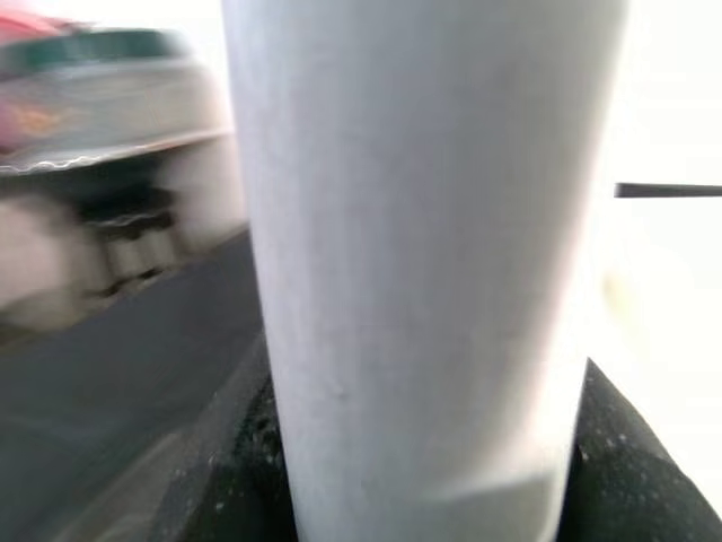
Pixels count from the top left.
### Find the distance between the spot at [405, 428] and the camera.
~2.2 inches

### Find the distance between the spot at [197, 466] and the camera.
~2.3 inches

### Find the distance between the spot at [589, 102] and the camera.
~1.9 inches

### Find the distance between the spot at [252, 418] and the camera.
~2.5 inches

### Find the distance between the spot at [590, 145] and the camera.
~2.0 inches

